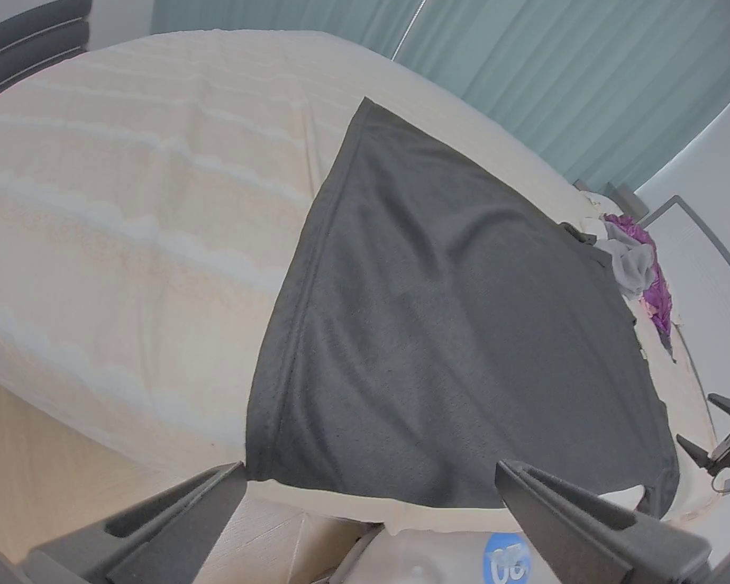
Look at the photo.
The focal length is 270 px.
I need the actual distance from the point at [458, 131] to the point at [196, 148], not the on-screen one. 0.532 metres
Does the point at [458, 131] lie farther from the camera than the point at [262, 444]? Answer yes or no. yes
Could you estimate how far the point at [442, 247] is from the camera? 0.212 metres
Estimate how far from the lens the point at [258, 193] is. 0.174 metres
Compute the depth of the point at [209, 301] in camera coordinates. 0.120 metres
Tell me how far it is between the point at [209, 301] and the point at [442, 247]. 0.167 metres
